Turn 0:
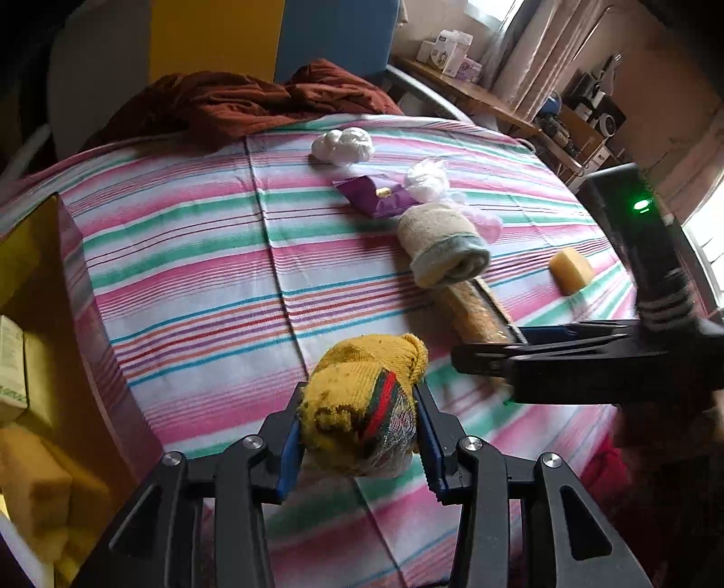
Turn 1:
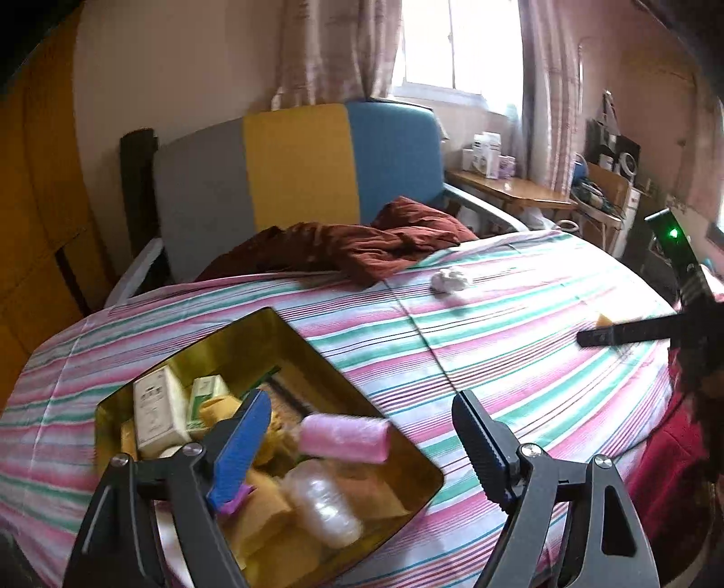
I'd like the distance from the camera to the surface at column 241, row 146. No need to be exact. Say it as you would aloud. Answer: seventy-seven centimetres
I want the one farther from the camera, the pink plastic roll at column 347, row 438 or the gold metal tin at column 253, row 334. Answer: the gold metal tin
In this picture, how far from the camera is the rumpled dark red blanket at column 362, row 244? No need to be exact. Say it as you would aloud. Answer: forty-six centimetres
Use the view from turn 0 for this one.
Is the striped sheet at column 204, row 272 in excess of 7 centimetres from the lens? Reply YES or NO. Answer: YES
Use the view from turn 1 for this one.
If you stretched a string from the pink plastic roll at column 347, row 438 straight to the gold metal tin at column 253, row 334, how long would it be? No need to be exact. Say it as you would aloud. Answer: twenty centimetres
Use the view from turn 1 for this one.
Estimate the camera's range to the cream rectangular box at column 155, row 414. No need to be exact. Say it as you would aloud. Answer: twenty-one centimetres
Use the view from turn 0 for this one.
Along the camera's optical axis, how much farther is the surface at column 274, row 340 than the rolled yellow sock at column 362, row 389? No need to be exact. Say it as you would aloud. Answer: seven centimetres
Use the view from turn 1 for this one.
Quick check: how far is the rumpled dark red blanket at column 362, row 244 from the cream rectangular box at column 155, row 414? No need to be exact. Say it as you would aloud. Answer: thirty-nine centimetres
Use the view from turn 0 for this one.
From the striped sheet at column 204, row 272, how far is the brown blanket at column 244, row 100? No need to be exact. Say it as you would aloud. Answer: twenty-three centimetres
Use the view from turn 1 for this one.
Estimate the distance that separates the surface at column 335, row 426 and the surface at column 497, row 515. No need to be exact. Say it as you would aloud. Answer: sixteen centimetres
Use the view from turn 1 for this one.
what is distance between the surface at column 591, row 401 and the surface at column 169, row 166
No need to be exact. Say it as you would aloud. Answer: one hundred twenty-seven centimetres
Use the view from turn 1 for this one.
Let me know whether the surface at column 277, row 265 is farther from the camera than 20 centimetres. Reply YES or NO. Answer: YES
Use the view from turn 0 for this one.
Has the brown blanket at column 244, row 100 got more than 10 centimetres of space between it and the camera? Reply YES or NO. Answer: YES
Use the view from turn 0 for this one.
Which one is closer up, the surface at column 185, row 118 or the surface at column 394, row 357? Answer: the surface at column 394, row 357
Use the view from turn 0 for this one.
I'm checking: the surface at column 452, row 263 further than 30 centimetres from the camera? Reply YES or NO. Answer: NO
